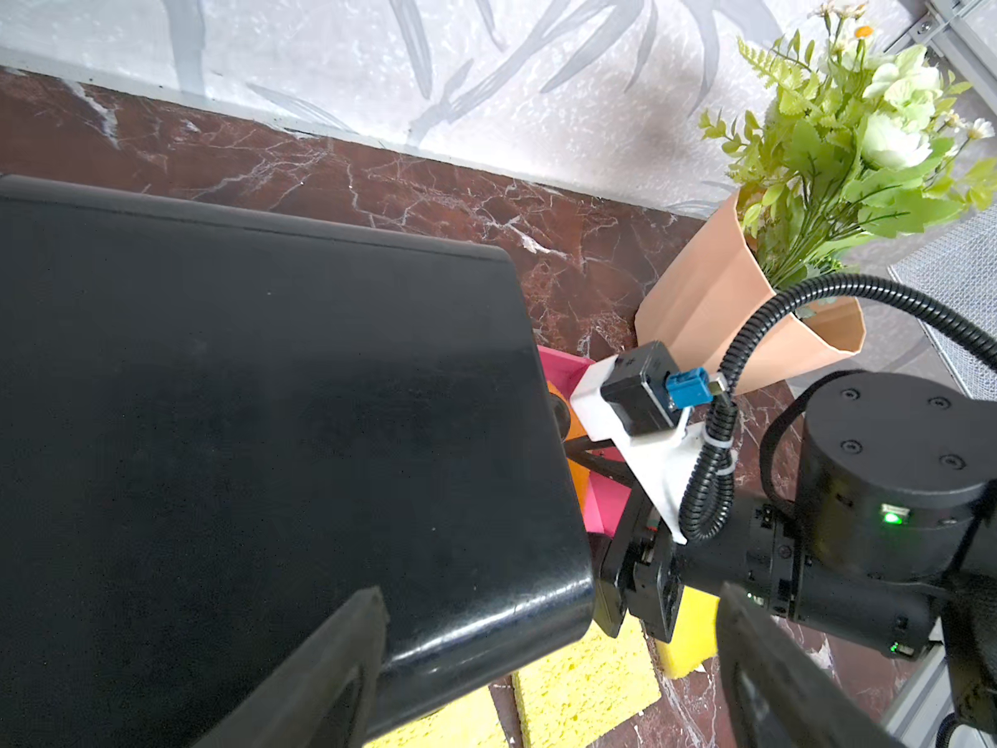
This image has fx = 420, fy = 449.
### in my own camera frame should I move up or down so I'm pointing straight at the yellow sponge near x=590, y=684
Go down.

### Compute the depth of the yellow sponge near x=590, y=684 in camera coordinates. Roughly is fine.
About 0.32 metres.

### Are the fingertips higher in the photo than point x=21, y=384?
No.

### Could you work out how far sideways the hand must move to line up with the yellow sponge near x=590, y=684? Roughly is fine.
My estimate is 0.03 metres right.

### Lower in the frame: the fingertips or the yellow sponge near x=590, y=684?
The yellow sponge near x=590, y=684 is lower in the frame.

